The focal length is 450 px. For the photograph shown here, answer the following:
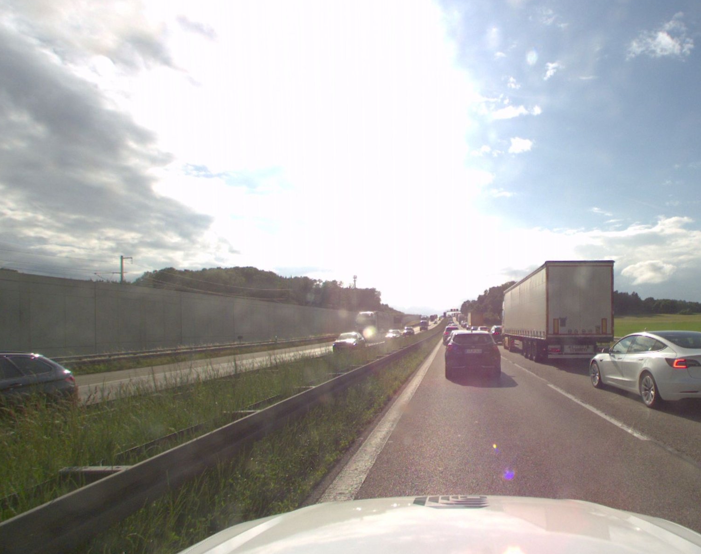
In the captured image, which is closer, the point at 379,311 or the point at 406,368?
the point at 406,368

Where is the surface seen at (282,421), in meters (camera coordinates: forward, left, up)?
(5.33, 0.75, -1.65)

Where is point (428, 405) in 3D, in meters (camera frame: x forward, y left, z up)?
(8.74, -1.57, -2.53)

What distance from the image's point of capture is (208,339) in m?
49.6

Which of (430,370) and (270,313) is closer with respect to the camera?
(430,370)

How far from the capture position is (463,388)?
1080 centimetres

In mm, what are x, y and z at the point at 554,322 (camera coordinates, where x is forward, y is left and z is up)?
(15703, -7672, -1633)

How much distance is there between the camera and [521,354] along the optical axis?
77.2 ft

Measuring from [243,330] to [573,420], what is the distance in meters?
53.2

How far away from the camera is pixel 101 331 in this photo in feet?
119

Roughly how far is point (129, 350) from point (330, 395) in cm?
3543

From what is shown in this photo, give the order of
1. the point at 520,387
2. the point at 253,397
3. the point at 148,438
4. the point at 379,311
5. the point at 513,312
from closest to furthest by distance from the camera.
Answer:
1. the point at 148,438
2. the point at 253,397
3. the point at 520,387
4. the point at 513,312
5. the point at 379,311

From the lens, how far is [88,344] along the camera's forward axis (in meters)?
34.9

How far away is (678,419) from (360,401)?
537 centimetres

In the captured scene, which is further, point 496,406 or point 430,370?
point 430,370

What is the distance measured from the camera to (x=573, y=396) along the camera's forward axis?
344 inches

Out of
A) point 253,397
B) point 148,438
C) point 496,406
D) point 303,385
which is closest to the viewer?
point 148,438

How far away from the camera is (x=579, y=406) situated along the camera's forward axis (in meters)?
7.67

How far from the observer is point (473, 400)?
353 inches

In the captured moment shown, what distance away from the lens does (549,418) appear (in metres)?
6.76

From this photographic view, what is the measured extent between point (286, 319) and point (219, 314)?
19746mm

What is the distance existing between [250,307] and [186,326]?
1381 centimetres

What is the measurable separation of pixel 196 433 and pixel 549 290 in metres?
14.3
